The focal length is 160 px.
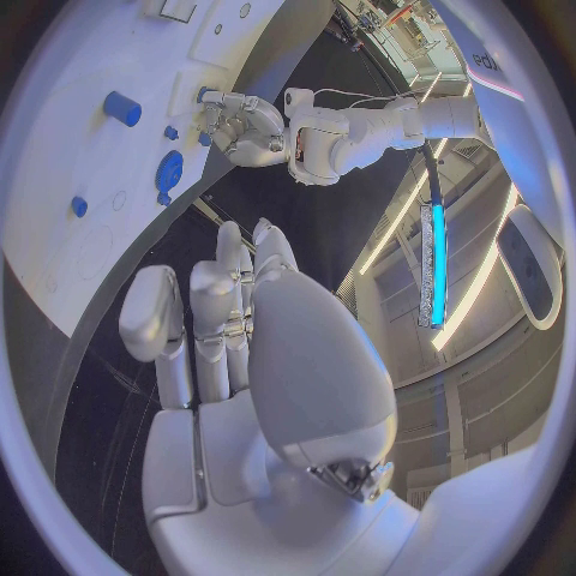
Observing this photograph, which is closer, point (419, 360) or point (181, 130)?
point (181, 130)

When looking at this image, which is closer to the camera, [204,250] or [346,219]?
[204,250]

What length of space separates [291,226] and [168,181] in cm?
100.9

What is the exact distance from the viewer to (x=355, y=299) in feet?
7.196

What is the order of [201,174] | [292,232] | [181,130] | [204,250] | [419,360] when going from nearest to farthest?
[181,130]
[201,174]
[204,250]
[292,232]
[419,360]

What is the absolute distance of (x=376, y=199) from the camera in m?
1.150

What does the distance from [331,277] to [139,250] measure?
4.558ft

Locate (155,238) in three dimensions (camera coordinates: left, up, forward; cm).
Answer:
(29.3, 9.2, 29.9)

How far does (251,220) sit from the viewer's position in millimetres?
1081

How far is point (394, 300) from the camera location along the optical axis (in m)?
2.740

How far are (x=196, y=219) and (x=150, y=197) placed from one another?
2.296 ft

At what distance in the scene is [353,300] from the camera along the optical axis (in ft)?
6.997

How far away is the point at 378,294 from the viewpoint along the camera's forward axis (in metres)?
2.898

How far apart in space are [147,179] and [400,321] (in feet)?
11.768

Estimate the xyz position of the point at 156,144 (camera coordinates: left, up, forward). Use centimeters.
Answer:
(17.7, 16.2, 15.1)

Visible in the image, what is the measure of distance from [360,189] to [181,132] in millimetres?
1277

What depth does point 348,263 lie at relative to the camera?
4.544ft

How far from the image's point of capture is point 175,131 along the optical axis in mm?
158

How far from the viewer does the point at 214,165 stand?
40.9 cm

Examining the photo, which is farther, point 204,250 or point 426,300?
point 204,250

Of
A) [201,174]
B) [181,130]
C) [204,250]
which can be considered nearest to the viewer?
[181,130]

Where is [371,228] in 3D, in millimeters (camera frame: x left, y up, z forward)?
(-775, 414, 1245)

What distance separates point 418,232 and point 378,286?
1.223 m
